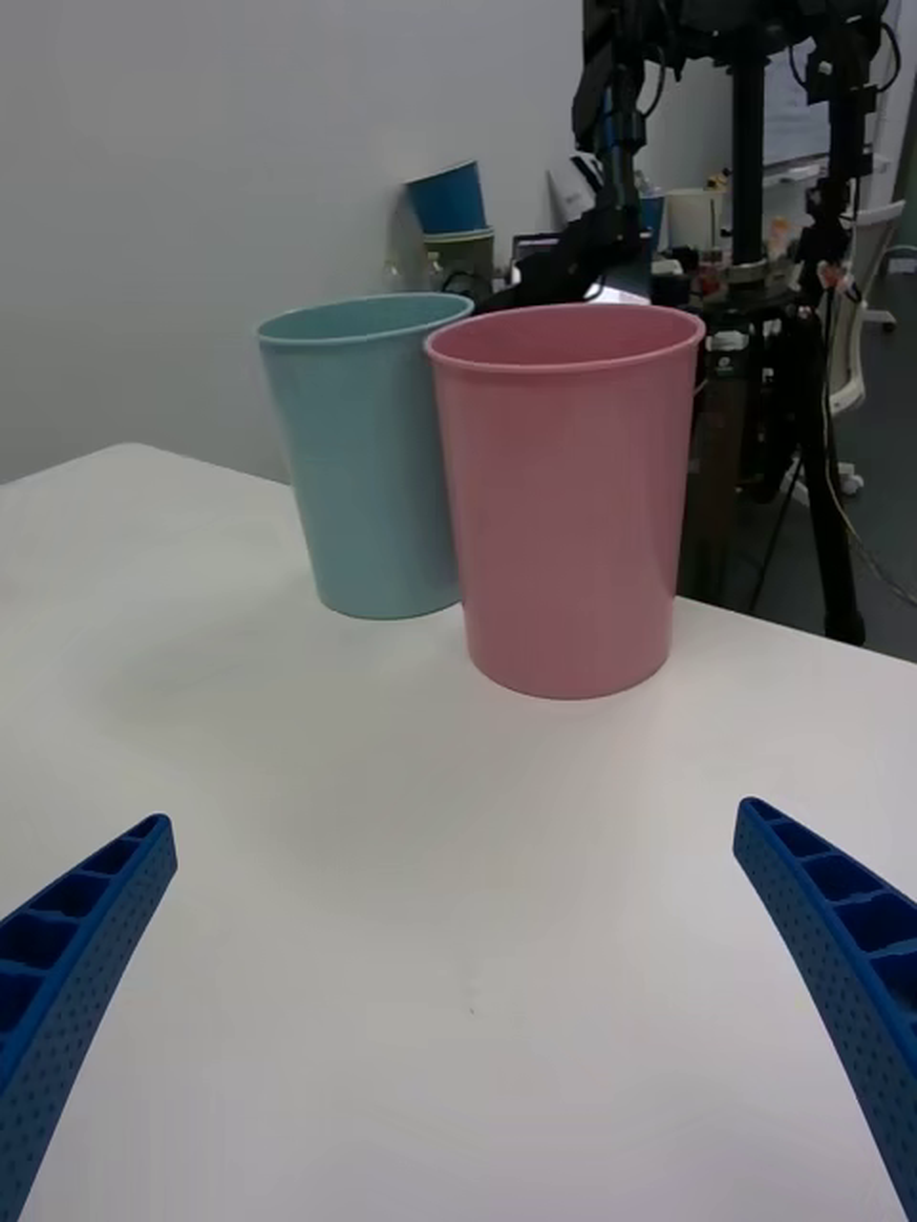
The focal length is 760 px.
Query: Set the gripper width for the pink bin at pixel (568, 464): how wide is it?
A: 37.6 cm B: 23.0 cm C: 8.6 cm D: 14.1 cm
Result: D
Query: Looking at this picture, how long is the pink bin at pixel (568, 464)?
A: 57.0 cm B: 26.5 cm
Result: B
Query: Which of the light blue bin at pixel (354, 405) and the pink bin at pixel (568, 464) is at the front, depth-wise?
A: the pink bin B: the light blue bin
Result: A
